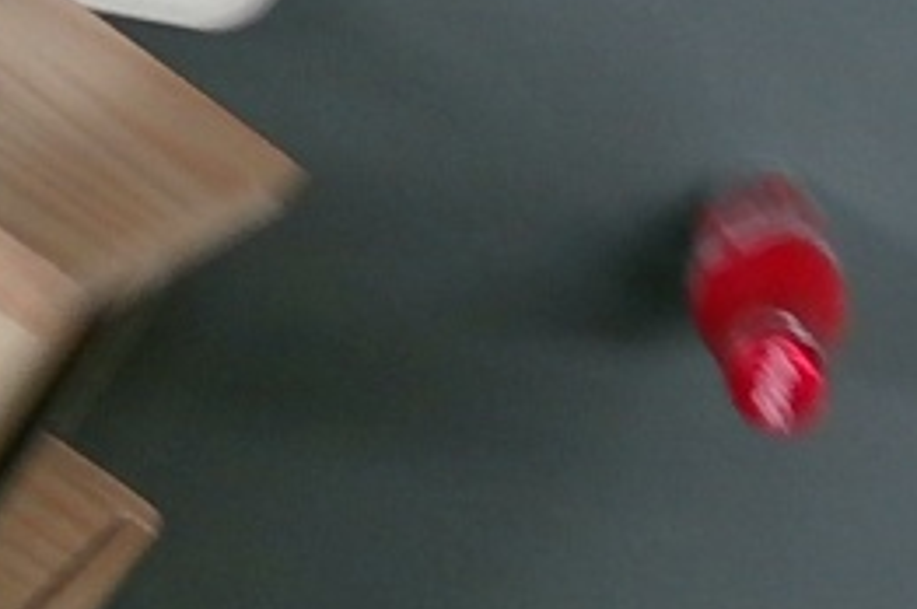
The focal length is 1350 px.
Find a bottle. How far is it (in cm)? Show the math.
Pixel: (764, 264)
Opposite edges: (700, 335), (843, 280)
Size in pixels = √((843 − 700)² + (335 − 280)²) = 153 px
Actual size ≈ 5.2 cm
Depth = focal length × actual size ÷ size in pixels = 1350 × 5.2 ÷ 153 = 45.9 cm
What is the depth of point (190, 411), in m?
0.60
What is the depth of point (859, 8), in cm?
54.1
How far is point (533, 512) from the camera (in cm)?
60.4
